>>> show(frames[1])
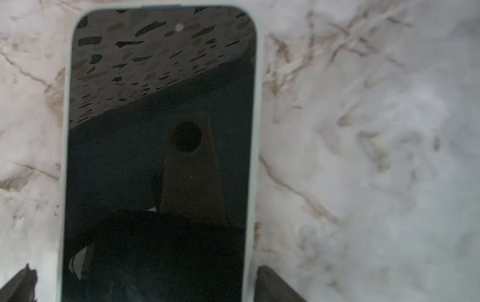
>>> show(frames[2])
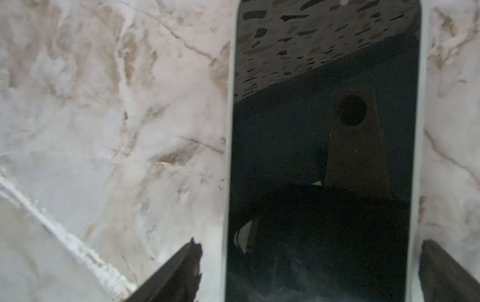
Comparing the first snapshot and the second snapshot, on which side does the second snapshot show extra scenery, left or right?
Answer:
left
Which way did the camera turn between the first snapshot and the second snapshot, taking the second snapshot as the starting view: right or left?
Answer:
right
